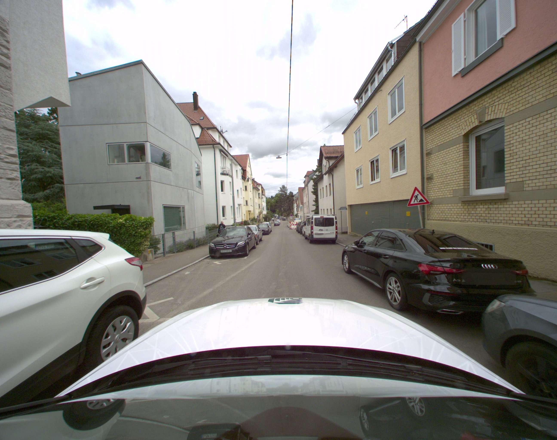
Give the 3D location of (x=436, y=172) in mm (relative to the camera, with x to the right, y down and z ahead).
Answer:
(5661, -1658, 7636)

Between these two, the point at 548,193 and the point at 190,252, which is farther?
the point at 190,252

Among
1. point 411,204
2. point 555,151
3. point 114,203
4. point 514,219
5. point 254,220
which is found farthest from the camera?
point 254,220

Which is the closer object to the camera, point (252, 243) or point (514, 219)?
point (514, 219)

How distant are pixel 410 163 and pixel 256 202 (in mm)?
52890

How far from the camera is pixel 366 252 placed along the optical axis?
16.2 feet

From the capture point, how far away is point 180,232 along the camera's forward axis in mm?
13970

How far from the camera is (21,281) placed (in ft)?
6.92

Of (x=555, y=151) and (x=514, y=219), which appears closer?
(x=555, y=151)

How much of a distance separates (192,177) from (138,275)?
50.0ft

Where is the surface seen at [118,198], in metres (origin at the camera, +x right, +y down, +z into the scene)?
(-8.73, -1.07, 11.12)

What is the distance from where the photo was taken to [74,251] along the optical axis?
6.75 ft

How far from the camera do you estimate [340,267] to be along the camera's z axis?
7052mm

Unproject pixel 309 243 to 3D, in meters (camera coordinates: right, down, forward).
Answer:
(1.92, 1.71, 14.83)

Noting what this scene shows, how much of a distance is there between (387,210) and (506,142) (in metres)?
6.72

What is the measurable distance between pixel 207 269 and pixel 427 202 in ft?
28.5

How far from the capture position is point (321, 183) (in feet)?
96.0

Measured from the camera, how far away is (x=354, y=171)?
16422 mm

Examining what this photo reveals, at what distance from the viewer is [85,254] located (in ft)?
7.16

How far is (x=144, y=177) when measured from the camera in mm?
11083

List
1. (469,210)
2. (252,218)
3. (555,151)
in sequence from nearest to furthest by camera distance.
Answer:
(555,151)
(469,210)
(252,218)

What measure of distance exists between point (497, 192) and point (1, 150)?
1182 centimetres

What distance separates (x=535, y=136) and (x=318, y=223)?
10.5 meters
